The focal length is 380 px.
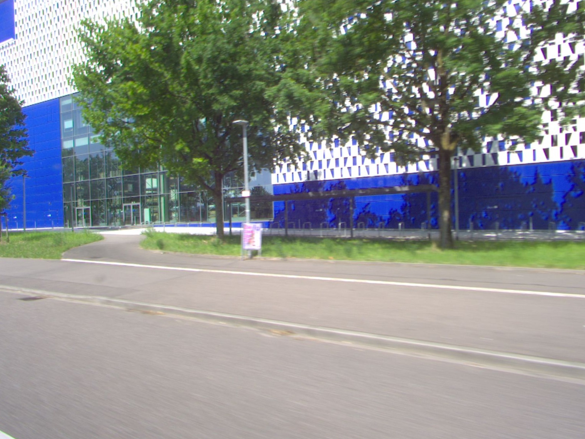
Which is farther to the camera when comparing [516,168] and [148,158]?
[516,168]

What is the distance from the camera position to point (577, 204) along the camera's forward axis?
23.3m

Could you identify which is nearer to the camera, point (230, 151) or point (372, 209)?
point (230, 151)

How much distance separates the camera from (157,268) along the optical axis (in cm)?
1127

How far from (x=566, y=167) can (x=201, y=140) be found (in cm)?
2203

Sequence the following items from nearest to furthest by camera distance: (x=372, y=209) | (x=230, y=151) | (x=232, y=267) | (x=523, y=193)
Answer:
(x=232, y=267)
(x=230, y=151)
(x=523, y=193)
(x=372, y=209)

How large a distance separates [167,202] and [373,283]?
55774 millimetres

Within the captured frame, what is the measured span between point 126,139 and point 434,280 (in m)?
16.3

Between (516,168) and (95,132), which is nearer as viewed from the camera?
(95,132)

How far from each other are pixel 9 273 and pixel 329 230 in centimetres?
2184

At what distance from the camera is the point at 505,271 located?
9.38 metres

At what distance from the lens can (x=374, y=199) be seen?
28.8m

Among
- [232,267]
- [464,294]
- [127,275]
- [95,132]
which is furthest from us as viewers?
[95,132]

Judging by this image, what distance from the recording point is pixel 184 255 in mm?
14652

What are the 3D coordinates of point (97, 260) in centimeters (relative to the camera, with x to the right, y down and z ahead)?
(-716, 143, 1383)

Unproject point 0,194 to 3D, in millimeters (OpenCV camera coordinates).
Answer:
(-17242, -1408, 22227)

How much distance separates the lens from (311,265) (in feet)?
36.3

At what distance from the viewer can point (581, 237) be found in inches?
735

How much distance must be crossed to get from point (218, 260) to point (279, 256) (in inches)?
82.4

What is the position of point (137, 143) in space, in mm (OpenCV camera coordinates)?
(-7657, -3596, 18655)

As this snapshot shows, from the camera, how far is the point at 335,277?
30.4 feet

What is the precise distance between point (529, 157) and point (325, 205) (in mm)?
14315

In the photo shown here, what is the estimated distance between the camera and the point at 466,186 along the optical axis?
26.0m
